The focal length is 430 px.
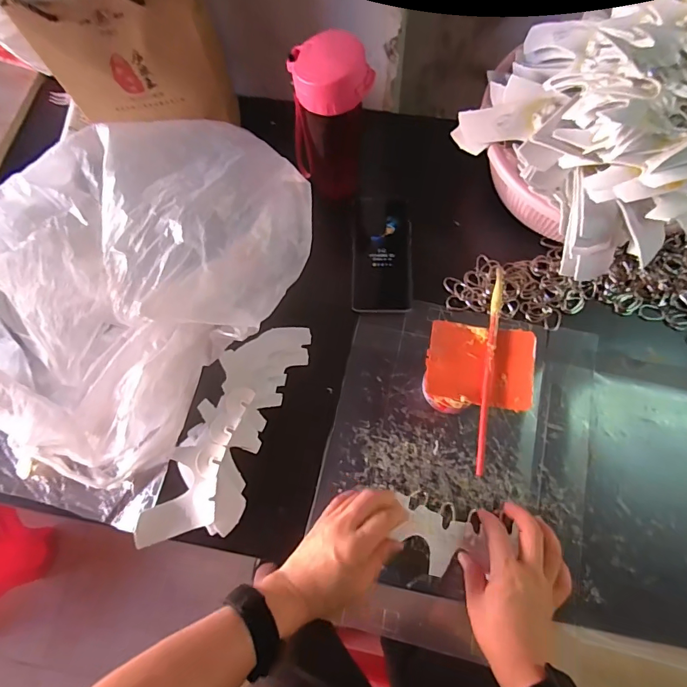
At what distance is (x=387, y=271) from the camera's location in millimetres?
533

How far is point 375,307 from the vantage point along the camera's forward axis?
1.723 ft

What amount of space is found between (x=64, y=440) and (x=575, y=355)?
22.37 inches

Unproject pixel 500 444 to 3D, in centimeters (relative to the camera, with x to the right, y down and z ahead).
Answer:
(17.2, 11.0, 47.2)

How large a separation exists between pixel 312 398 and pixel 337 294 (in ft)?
0.435

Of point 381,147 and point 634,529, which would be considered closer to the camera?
point 634,529

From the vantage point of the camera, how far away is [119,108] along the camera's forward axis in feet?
1.718

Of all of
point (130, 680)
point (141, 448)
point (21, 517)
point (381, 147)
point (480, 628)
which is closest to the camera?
point (130, 680)

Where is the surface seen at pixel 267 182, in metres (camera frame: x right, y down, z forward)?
(-0.083, -0.176, 0.472)

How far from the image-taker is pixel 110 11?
1.393 ft

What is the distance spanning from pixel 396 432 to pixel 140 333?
0.297 meters

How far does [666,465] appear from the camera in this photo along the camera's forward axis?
1.505 feet

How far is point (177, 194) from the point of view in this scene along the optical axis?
1.417 feet

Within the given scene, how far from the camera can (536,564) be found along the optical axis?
0.381m

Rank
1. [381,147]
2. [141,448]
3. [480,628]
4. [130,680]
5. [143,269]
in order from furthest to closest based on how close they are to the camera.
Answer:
1. [381,147]
2. [141,448]
3. [143,269]
4. [480,628]
5. [130,680]

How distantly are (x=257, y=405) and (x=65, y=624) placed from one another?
114.1cm

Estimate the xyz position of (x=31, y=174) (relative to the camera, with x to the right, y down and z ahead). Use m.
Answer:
(-0.338, -0.183, 0.467)

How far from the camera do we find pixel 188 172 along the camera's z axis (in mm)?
453

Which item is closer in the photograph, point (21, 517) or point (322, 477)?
point (322, 477)

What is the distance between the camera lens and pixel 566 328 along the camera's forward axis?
1.669 feet

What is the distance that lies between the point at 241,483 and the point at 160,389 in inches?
5.33

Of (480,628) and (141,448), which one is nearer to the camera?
(480,628)

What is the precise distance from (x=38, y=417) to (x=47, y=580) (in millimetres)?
984
